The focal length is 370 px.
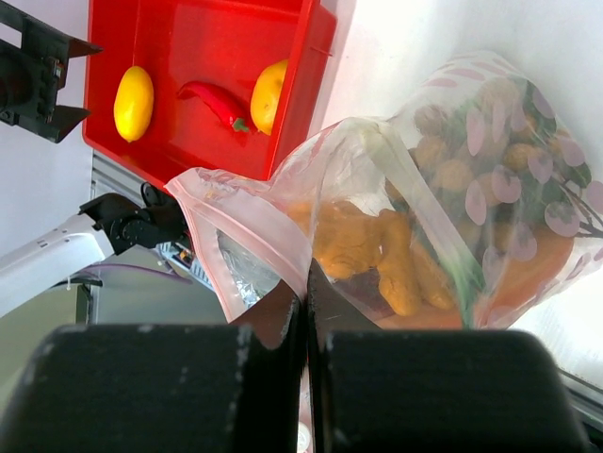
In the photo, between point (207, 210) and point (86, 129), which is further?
point (86, 129)

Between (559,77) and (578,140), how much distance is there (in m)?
0.06

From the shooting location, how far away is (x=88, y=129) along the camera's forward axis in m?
0.58

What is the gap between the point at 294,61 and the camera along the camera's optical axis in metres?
0.37

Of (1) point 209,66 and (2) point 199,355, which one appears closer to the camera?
(2) point 199,355

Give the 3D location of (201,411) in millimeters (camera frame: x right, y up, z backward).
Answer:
(-8, -16, -29)

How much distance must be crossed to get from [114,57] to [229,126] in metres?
0.24

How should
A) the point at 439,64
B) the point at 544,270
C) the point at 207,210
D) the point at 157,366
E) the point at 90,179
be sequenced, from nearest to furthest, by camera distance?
the point at 157,366, the point at 207,210, the point at 544,270, the point at 439,64, the point at 90,179

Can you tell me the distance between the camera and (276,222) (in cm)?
12.0

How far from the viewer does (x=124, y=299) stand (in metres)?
0.79

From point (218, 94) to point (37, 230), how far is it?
539 millimetres

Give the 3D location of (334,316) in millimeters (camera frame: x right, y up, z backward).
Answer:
(10, -25, -89)

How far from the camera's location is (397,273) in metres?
0.19

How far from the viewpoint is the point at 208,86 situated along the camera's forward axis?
518 mm

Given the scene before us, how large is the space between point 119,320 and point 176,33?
0.61 metres

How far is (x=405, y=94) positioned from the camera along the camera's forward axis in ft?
1.32

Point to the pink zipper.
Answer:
(198, 236)

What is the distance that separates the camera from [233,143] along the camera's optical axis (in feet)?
1.77
